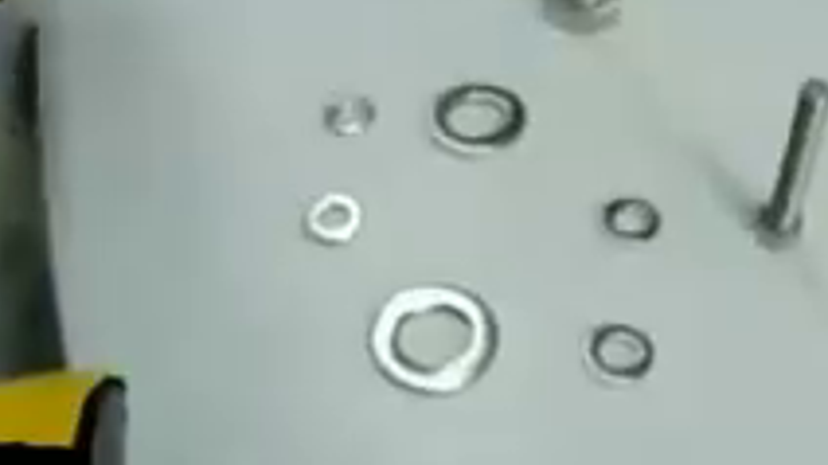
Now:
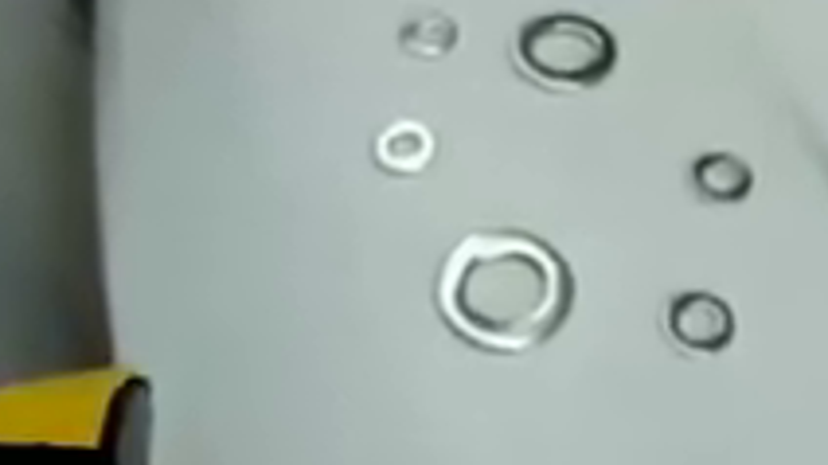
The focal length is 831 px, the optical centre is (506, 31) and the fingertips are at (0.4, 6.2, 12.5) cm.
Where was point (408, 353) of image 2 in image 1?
[349, 402]
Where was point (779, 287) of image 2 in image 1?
[693, 315]
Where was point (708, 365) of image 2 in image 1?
[631, 391]
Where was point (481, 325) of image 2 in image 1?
[415, 371]
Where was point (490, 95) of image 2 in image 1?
[409, 165]
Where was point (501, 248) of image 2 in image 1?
[429, 301]
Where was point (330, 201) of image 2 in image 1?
[268, 271]
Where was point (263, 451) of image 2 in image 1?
out of view
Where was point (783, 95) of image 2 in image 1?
[684, 139]
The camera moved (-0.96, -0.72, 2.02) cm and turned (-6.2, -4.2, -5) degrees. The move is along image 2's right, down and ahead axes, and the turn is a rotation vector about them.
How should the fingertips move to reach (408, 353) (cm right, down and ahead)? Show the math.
Same point in image 1: (349, 402)
Lens distortion: too large to triangulate
Depth by eye ≈ 20.1 cm
Right of the camera ≈ -2.5 cm
Down from the camera ≈ 8.3 cm
From the fingertips = (right, down, depth) − fingertips = (-2.5, 8.3, 20.1) − (0.4, 6.2, 12.5) = (-2.9, 2.1, 7.6) cm
Is that point where the fingertips would close? no
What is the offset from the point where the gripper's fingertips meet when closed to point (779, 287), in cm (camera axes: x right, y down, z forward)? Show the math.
Same point in image 1: (693, 315)
Lens distortion: too large to triangulate
Depth by eye ≈ 21.2 cm
Right of the camera ≈ 7.5 cm
Down from the camera ≈ 7.0 cm
From the fingertips = (right, down, depth) − fingertips = (7.5, 7.0, 21.2) − (0.4, 6.2, 12.5) = (7.1, 0.8, 8.7) cm
Is that point where the fingertips would close? no
